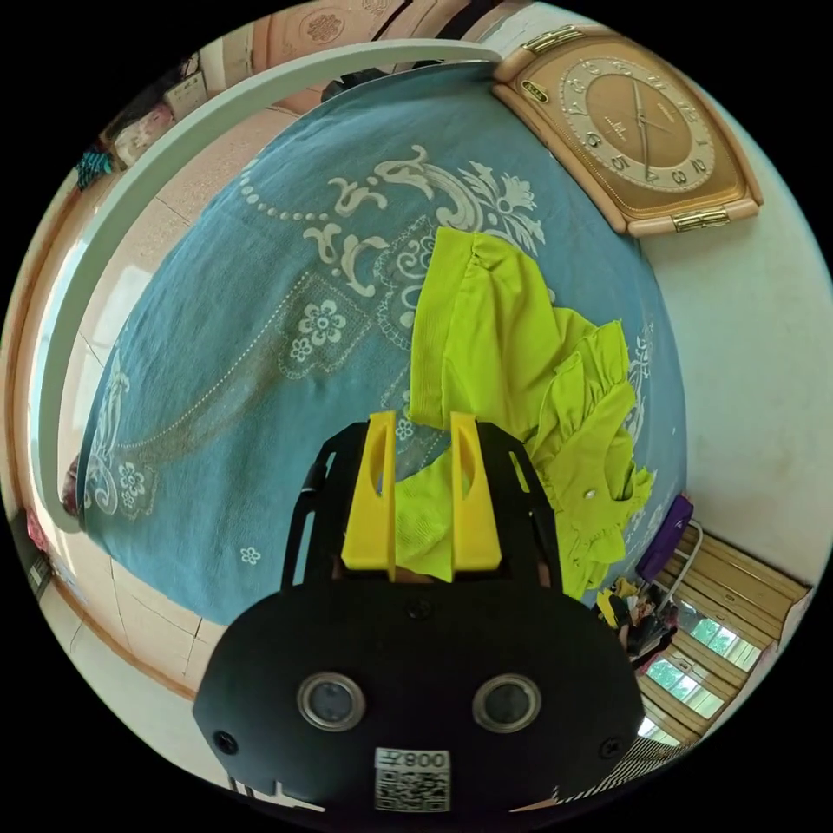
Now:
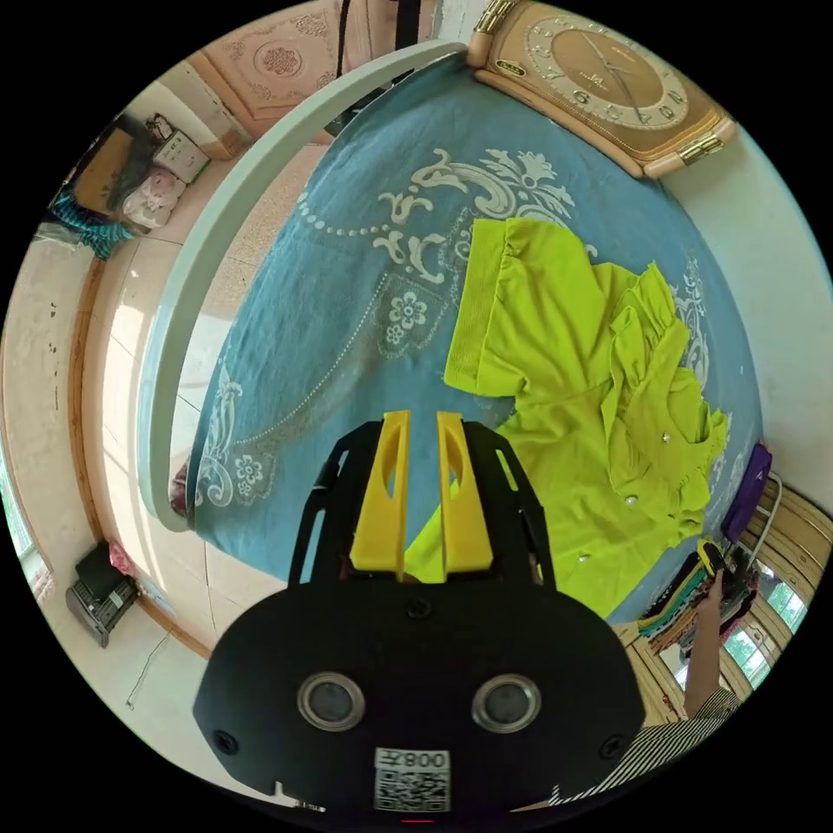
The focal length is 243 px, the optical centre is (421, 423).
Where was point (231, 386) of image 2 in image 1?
[120, 378]
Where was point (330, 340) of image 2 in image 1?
[225, 343]
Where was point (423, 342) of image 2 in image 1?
[332, 364]
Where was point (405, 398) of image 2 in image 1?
[303, 428]
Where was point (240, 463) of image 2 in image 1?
[123, 471]
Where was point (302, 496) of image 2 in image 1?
[184, 520]
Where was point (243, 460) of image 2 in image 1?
[126, 468]
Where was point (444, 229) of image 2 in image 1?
[391, 234]
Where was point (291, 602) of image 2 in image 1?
on the gripper
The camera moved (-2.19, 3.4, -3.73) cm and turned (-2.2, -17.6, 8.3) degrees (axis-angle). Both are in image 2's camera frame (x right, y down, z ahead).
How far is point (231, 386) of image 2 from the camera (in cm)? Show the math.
Match in image 1: (120, 378)
Lens distortion: too large to triangulate
Estimated depth ≈ 23.7 cm
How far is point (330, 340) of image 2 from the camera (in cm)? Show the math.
Match in image 1: (225, 343)
Lens distortion: too large to triangulate
Estimated depth ≈ 23.9 cm
